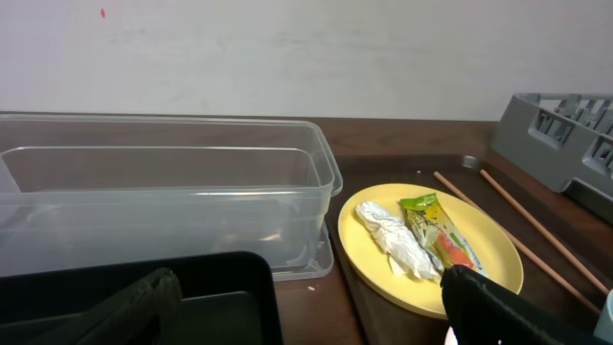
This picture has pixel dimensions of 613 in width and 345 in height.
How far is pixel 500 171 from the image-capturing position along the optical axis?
18.41 inches

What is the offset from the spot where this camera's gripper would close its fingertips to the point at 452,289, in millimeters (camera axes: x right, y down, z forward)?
(41, -1, -8)

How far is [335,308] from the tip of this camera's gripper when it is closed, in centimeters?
19.1

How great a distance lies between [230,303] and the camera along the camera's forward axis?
257 mm

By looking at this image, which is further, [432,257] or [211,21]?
[211,21]

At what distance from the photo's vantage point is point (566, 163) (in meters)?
0.443

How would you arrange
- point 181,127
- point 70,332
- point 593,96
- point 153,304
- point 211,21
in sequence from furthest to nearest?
1. point 593,96
2. point 211,21
3. point 181,127
4. point 153,304
5. point 70,332

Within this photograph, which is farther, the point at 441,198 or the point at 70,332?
the point at 441,198

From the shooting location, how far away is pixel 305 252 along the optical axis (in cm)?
28.8

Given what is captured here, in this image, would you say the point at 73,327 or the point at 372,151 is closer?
the point at 73,327

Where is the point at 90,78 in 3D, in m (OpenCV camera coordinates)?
(-0.362, -0.158, 0.510)

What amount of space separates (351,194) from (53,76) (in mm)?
513

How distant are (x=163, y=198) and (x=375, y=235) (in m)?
0.208

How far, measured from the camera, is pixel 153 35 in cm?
49.3

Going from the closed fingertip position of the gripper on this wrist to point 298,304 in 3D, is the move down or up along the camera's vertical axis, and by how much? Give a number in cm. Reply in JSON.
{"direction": "down", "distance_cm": 7.8}

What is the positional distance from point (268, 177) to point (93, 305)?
20.4 centimetres

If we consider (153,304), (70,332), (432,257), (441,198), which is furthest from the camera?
(441,198)

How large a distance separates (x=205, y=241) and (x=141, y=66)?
0.401m

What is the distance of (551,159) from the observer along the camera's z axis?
464 mm

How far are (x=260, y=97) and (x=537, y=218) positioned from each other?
46.8cm

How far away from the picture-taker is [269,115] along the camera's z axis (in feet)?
1.959

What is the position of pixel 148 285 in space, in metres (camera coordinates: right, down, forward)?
(-0.043, 0.030, 0.082)

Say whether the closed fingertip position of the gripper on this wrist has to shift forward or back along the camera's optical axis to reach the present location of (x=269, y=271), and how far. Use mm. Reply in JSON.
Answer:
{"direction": "forward", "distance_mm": 149}

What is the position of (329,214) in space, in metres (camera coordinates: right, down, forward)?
(0.023, 0.047, 0.360)

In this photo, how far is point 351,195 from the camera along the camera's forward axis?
40.1 centimetres

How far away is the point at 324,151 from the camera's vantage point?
0.947 feet

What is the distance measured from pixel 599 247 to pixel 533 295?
13.1cm
